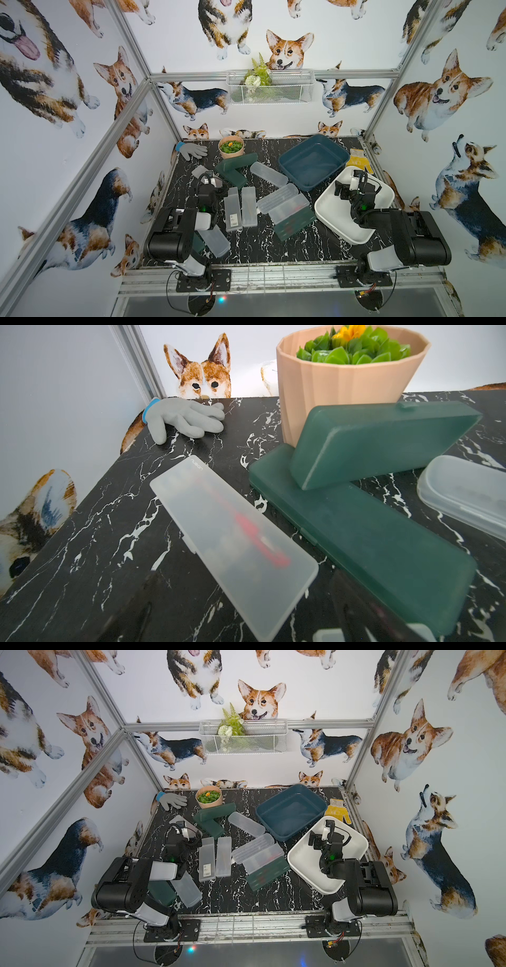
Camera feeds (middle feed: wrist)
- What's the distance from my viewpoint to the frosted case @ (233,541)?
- ~163 mm
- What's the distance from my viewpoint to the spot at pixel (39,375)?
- ~235 mm
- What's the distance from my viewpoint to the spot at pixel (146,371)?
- ~394 mm
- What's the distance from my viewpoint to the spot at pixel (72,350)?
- ~271 mm
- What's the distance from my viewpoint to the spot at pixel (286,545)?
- ~154 mm
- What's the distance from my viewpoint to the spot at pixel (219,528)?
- ~173 mm
